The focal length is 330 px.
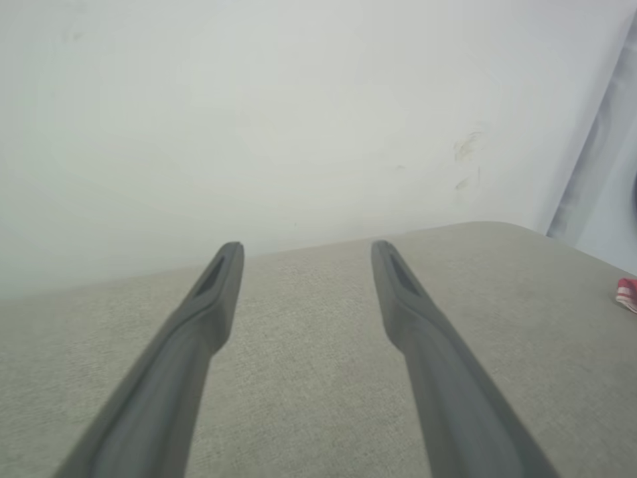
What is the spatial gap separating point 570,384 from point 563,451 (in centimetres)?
7.1

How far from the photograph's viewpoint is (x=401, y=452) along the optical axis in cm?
20.8

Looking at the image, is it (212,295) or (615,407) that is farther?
(615,407)

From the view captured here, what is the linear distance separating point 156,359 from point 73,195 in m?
0.489

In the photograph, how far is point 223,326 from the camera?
0.085 metres

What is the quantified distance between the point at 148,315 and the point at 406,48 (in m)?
0.589

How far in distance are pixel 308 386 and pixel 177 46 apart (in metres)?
0.448

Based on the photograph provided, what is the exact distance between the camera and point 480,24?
0.622 meters

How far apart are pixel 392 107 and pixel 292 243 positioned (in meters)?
0.323

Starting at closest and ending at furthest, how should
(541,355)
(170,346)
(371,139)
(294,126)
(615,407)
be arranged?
(170,346) < (615,407) < (541,355) < (294,126) < (371,139)

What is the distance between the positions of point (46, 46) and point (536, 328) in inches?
24.85

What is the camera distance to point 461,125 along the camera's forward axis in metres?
0.710

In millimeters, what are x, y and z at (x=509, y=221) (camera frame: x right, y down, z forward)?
(560, -53, 948)

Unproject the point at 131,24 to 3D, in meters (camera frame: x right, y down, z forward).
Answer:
(-0.235, -0.269, 0.392)

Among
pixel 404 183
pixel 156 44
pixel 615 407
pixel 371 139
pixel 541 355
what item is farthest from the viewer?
pixel 404 183

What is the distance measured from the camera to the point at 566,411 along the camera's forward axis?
24.4cm

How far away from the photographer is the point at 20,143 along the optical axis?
1.280 feet

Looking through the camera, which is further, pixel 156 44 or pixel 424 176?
pixel 424 176

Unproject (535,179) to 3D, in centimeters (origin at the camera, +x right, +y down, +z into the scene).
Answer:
(62.4, -17.2, 92.1)

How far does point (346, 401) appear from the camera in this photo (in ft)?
0.776

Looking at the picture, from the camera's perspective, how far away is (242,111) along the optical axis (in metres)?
0.495

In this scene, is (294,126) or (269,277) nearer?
(269,277)

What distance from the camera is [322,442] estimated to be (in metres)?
0.210
